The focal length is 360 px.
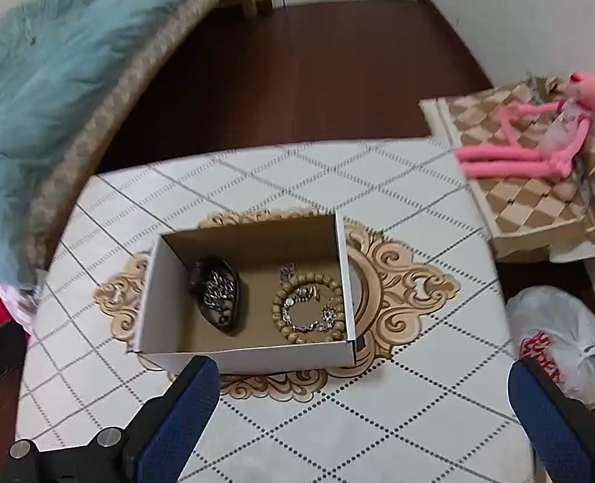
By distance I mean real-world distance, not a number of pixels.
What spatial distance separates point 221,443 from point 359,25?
201.8 cm

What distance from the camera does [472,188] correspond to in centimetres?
69.1

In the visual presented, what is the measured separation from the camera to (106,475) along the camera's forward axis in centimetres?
5.8

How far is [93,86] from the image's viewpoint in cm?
64.8

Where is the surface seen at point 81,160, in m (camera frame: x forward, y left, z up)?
(0.643, 0.450, 0.166)

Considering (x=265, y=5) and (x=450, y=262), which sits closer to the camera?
(x=450, y=262)

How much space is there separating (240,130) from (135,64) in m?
0.514

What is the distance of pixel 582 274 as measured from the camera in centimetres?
68.1

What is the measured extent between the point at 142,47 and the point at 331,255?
87.3cm

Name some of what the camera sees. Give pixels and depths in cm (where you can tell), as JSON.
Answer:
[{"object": "bead bracelet", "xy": [307, 309]}, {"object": "tabletop", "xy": [307, 447], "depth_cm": 27.3}, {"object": "cardboard box", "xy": [248, 353], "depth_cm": 26.7}, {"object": "plastic bag", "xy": [561, 341], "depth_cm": 51.2}]

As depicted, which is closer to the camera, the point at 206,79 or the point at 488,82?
the point at 488,82

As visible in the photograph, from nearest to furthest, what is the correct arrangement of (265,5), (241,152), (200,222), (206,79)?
(200,222)
(241,152)
(206,79)
(265,5)

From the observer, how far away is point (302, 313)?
0.344 meters

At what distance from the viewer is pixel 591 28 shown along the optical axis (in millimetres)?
498

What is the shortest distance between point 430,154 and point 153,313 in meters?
0.374

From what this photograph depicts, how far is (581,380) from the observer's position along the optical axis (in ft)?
1.553

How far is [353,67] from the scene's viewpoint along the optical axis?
1.436 meters

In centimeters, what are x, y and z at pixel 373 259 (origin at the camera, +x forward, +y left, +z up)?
(36.7, -7.8, -1.8)
